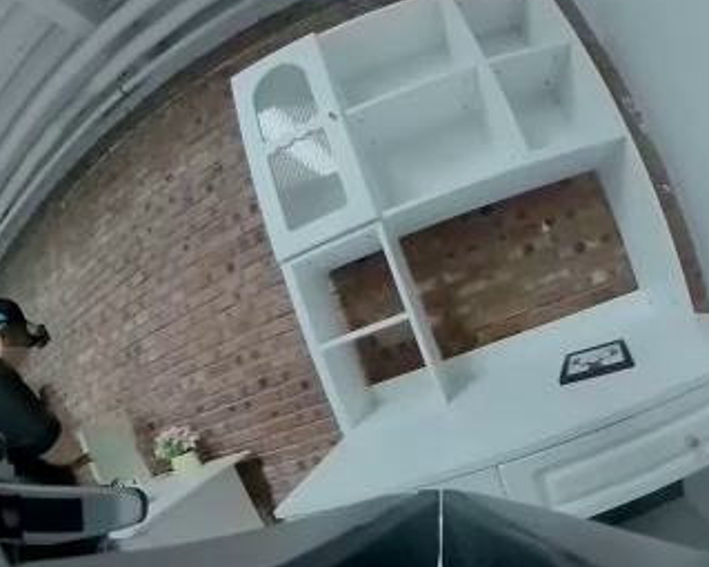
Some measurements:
camera to the spot at [190, 345] distance pls
Answer in mm. Answer in JSON. -> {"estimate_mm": 1419}
Does the spot at [521, 74] fall at a range of less than 400 millimetres from the camera? Answer in JSON. -> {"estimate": false}
Straight-line distance, the spot at [410, 143] to the spot at [261, 494], in mm? Answer in JSON. -> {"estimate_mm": 1480}
Less than 500 millimetres from the camera: is that where the spot at [307, 143] is? Answer in JSON. -> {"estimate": false}
